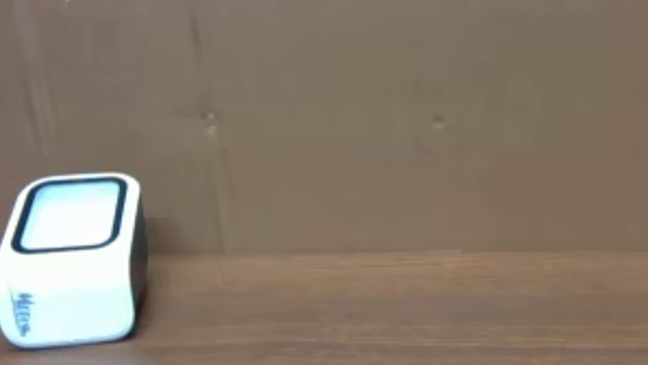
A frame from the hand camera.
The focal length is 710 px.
### Depth to the brown cardboard wall at x=603, y=66, please. Don't use digits.
Fifty-eight centimetres.

### How far are point x=246, y=124 and the scanner at x=70, y=259 from each other? Don't use digits.
Nineteen centimetres.

### camera distance: point x=246, y=124 less than point x=516, y=353?
No.

### Assess if the scanner at x=70, y=259 is at a larger distance from the camera than point x=383, y=87.
No.

### Could you estimate how far point x=61, y=344 is from the camera? Don't use digits.
Fifty-two centimetres.

### What's the depth of point x=468, y=20 in this frame? Don't use digits.
Fifty-eight centimetres.

### Let me check the distance from point x=492, y=14 to the brown cardboard wall at x=603, y=66. Don't use digits.
Ten centimetres.

